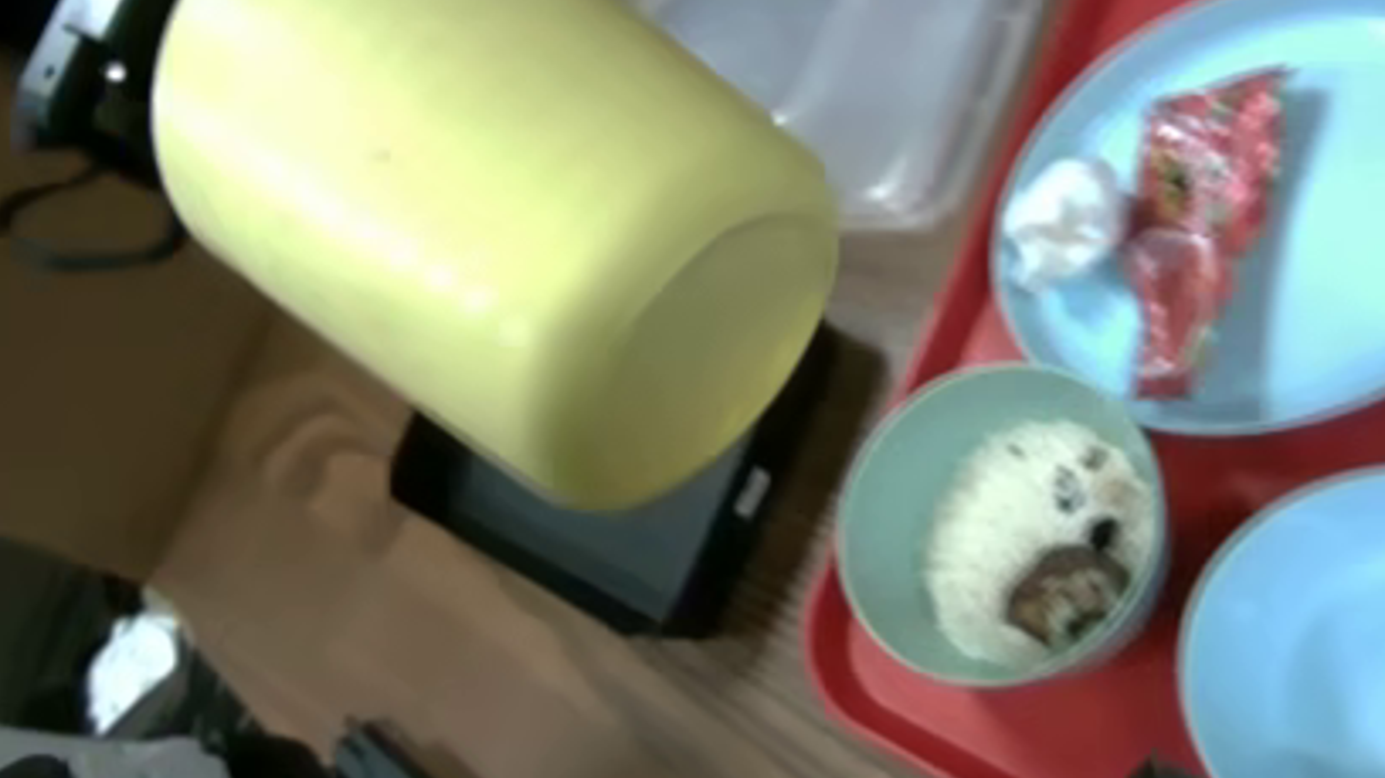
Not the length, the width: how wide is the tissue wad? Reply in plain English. From the image, the width of the tissue wad is estimated at 5.2 centimetres.
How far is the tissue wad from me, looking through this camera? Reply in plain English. Seen from the camera, the tissue wad lies at a depth of 42.2 centimetres.
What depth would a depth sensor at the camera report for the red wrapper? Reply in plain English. The estimated depth of the red wrapper from the camera is 41.4 centimetres.
